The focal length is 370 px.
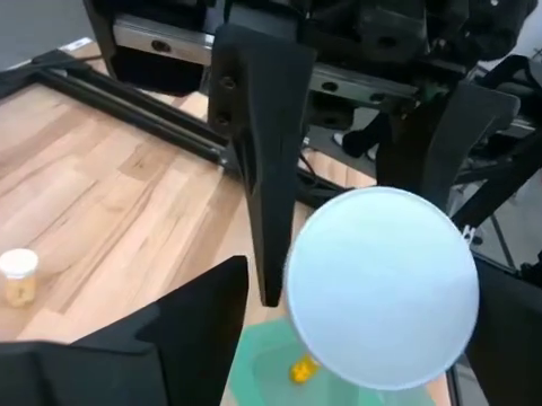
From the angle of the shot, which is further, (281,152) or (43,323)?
(43,323)

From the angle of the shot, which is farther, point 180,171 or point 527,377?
point 180,171

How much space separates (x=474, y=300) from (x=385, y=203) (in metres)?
0.030

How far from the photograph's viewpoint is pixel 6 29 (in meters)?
2.216

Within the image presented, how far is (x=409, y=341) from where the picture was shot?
0.249 feet

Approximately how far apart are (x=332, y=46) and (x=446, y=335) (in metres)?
0.097

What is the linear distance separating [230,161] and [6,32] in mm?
2290

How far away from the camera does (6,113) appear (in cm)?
54.1

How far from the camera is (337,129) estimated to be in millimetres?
170

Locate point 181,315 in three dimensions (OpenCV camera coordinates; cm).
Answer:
(-1.7, 2.1, 7.0)

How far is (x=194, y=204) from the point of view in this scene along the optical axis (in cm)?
55.2

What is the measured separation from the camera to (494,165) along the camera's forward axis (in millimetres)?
525

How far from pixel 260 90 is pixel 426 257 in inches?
2.57

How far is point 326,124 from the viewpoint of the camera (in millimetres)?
168

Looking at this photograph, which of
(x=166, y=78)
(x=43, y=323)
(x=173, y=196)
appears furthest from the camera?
(x=173, y=196)

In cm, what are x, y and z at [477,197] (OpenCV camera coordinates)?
(34.3, -0.9, 57.6)

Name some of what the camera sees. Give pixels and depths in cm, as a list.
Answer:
- round white cap (382, 287): 7.8 cm

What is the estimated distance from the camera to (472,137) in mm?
122
